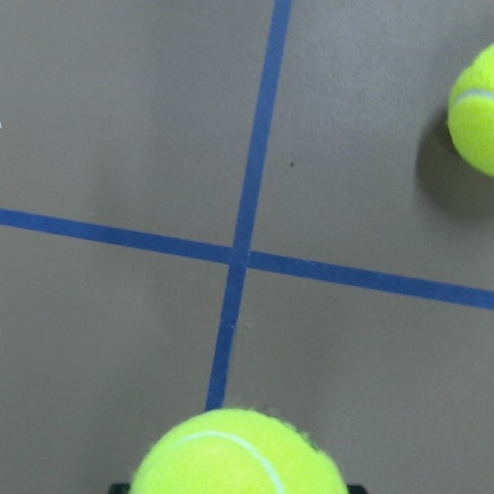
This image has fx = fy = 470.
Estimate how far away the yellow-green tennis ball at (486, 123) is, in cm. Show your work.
Actual size ~ 5.9 cm
Edge pixels: (486, 48), (486, 173)
Apparent size = 173 - 48 = 125 px
Distance = focal length * actual size / apparent size = 470 * 5.9 / 125 = 22.2 cm
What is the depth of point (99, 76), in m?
0.291
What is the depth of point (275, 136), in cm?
27.6
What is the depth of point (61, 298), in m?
0.289
